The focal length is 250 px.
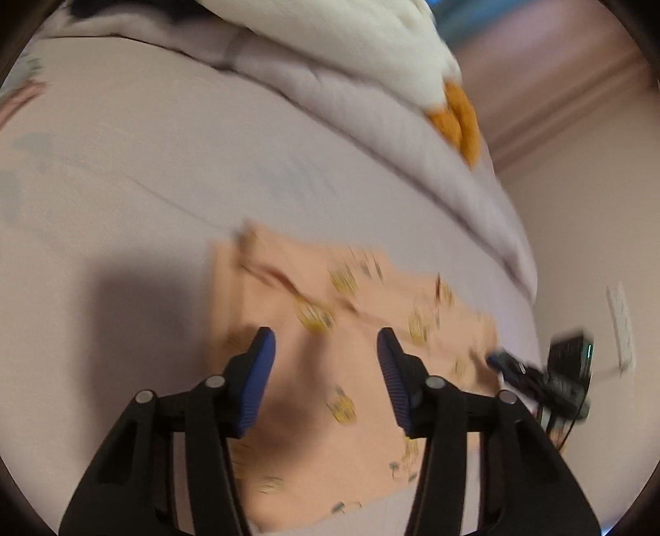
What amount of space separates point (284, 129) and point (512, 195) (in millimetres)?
1491

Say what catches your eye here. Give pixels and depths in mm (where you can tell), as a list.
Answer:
- rolled lilac duvet (392, 123): 327 mm
- pale bed sheet (144, 144): 155 mm
- wall socket (619, 317)
- white fluffy blanket (371, 37)

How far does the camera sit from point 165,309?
13.5 centimetres

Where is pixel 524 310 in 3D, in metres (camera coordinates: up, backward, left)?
(-0.121, -0.606, -0.571)

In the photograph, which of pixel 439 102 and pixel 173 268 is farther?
pixel 439 102

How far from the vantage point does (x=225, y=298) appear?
157 millimetres

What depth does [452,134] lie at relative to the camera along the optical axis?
1.556ft

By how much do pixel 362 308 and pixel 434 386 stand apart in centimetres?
13.5

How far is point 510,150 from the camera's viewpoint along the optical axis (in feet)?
3.557

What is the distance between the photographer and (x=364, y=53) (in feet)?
0.776

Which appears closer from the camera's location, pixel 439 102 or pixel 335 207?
pixel 335 207

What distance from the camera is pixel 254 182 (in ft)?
0.706

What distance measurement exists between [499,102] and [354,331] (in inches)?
52.52

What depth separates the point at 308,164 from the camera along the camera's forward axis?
0.881 feet

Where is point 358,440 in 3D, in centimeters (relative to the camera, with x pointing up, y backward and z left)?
(-11.8, -14.7, -1.6)

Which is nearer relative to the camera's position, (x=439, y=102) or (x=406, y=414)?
(x=406, y=414)

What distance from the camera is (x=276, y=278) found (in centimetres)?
17.5

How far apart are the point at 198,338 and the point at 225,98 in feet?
0.871
